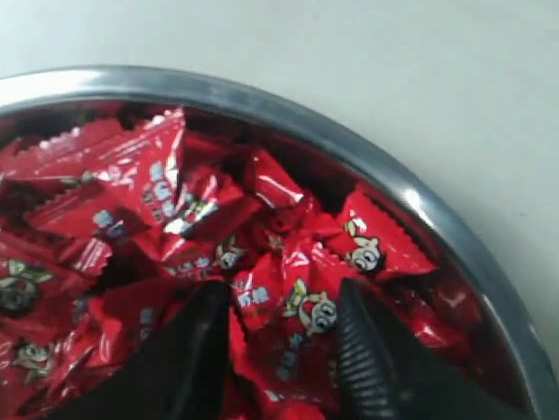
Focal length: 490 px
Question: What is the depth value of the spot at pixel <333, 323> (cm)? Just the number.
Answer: 13.2

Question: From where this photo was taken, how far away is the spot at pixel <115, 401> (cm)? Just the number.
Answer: 6.9

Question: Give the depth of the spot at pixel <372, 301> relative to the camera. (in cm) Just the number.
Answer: 10.4

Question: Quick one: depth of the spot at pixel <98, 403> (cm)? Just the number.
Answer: 6.9

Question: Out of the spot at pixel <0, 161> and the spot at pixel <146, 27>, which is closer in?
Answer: spot at pixel <0, 161>

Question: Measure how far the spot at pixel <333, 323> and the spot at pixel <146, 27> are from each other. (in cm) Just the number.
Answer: 10.6

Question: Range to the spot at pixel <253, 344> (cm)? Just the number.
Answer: 14.1

